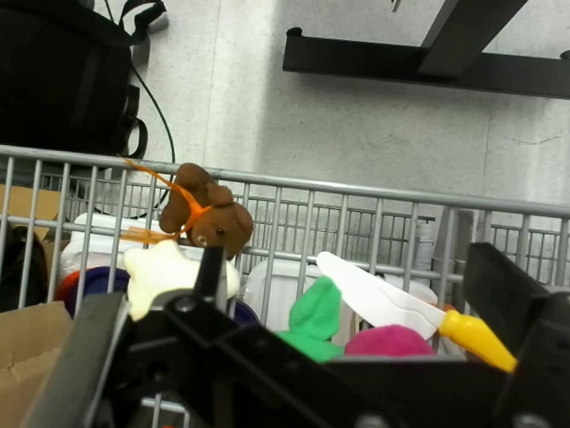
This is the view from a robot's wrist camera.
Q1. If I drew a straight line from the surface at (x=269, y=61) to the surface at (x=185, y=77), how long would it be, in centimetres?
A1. ~19.8 centimetres

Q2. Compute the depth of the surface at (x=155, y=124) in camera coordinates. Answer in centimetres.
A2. ~101.7 centimetres

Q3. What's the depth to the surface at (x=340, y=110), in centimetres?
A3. ~98.3 centimetres

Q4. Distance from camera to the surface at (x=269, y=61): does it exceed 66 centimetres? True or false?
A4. true

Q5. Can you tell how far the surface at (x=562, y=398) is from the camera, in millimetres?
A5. ~82 millimetres

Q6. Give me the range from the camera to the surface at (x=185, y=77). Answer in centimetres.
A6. ~101.2 centimetres

